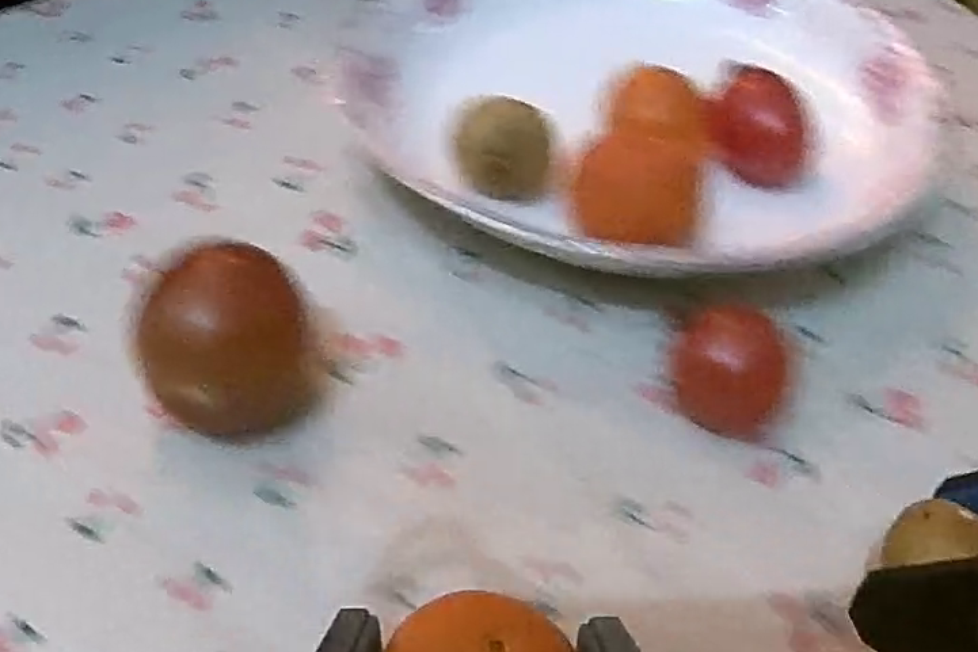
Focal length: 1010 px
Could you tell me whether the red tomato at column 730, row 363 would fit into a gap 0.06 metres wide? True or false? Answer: true
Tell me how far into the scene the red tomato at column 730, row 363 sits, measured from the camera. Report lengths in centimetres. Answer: approximately 21.0 centimetres
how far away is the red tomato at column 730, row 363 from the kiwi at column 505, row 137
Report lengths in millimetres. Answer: approximately 84 millimetres
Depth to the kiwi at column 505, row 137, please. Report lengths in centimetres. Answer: approximately 24.8 centimetres
